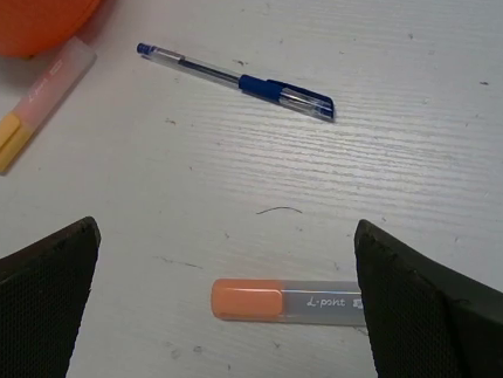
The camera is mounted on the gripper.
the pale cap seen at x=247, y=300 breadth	0.023 metres.
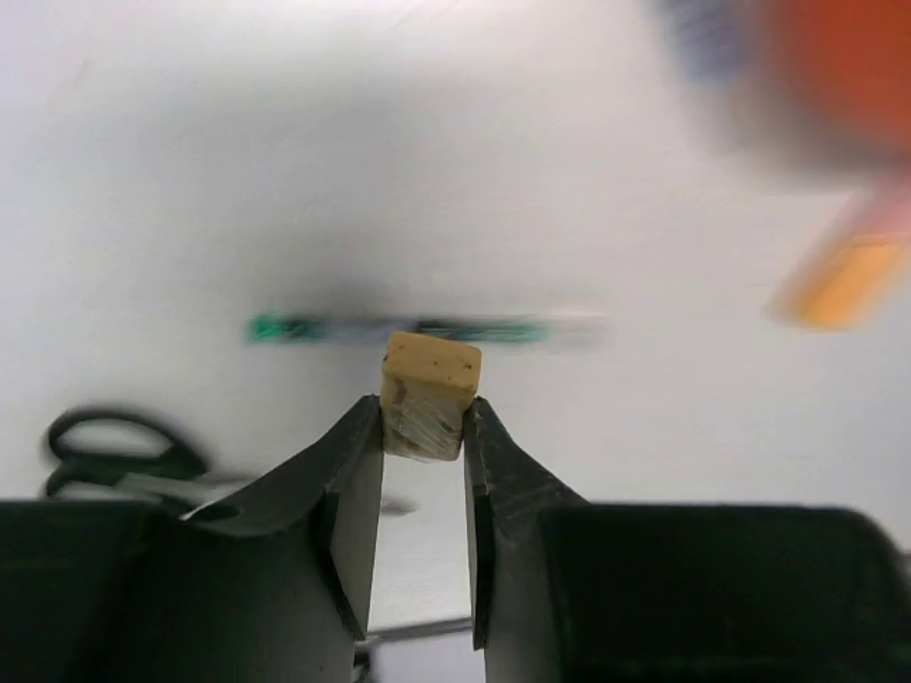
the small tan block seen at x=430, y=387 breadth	0.021 metres.
